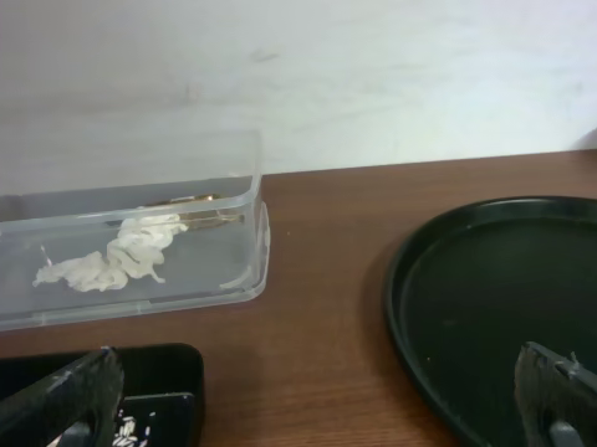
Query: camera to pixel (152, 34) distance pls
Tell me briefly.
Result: Maybe 533 mm.
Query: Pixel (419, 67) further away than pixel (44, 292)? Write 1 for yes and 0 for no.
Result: 1
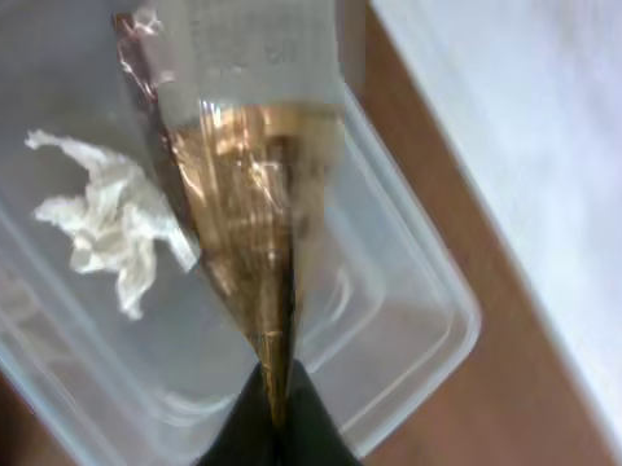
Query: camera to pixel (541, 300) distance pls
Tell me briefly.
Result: Maybe 360 mm.
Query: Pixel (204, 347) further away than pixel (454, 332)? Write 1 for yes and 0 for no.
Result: 0
